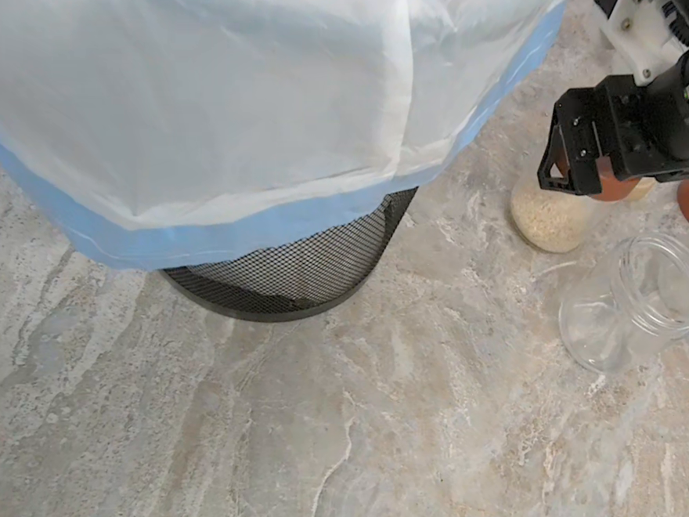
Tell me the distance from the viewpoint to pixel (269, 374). 38.9 cm.
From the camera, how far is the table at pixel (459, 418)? 38.7 cm.
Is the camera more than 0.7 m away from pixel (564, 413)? No.
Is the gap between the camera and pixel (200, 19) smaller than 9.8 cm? No.
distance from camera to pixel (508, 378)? 40.6 cm.
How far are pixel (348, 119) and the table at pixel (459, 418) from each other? 27.3 cm.
